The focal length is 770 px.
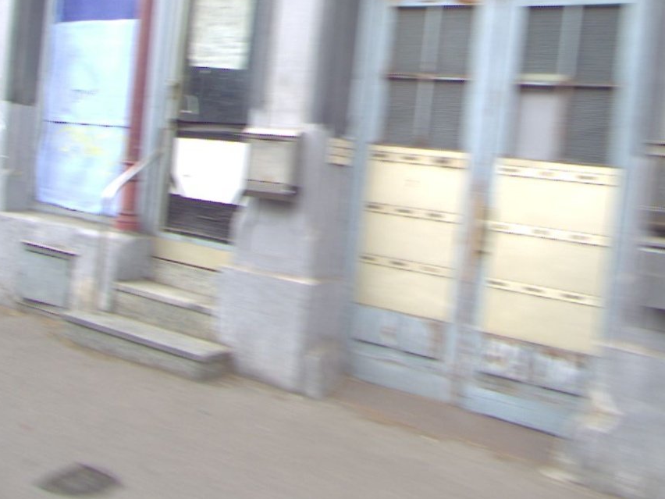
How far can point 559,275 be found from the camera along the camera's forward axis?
13.5 feet

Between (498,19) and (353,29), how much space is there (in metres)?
0.91

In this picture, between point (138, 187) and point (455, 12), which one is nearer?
point (455, 12)

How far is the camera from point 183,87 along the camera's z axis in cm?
574

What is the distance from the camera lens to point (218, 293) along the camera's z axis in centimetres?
541

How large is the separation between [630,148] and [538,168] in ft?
1.69

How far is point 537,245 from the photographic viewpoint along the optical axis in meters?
4.17

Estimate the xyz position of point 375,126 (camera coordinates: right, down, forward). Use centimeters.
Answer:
(27, -74, 479)

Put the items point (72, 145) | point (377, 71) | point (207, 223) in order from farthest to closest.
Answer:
point (72, 145)
point (207, 223)
point (377, 71)

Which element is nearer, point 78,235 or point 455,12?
point 455,12

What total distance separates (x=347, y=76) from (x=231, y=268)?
138 cm

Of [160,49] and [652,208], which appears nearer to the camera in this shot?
[652,208]

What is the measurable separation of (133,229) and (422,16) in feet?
8.49

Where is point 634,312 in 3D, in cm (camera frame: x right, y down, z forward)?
(144, 29, 356)

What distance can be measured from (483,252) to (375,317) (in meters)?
0.83

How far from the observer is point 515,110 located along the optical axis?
4.29m

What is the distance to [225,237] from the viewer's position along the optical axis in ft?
17.8

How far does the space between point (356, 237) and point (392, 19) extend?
1325mm

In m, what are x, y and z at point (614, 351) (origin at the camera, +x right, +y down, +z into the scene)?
(1.33, 0.46, 3.54)

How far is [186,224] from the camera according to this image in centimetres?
570

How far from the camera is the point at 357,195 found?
4869 millimetres

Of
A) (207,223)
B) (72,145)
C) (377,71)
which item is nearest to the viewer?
(377,71)

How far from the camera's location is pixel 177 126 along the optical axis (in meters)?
5.77
